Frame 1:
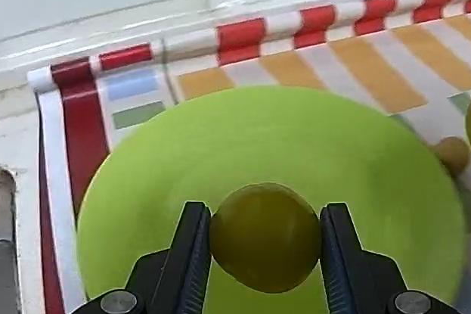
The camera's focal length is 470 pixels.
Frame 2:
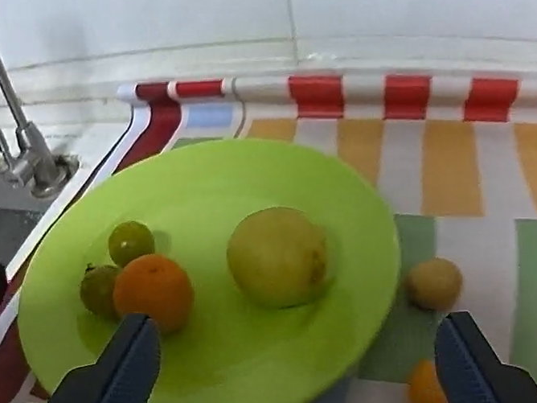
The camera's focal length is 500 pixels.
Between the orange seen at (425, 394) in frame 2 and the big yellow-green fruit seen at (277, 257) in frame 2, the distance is 0.09 m.
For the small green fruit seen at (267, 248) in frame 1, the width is 0.03 m.
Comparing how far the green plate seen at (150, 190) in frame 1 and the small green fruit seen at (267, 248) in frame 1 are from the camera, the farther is the green plate.
